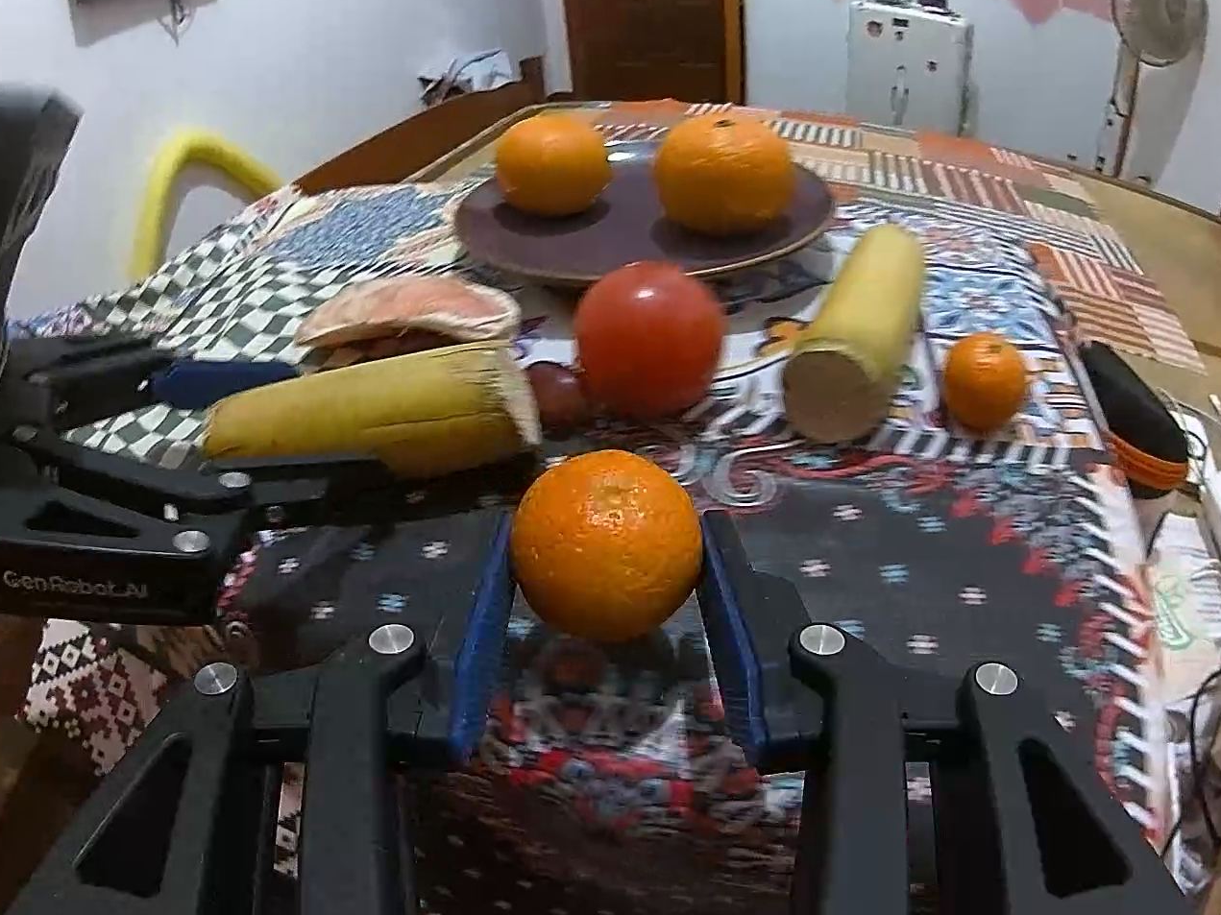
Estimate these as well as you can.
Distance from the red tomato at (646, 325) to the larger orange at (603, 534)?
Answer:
8.4 cm
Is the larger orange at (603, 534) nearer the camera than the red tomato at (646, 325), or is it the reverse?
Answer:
The larger orange
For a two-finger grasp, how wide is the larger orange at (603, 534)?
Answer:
3.5 cm
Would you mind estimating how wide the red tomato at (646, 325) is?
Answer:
4.4 cm
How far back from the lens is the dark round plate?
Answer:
30.0 cm
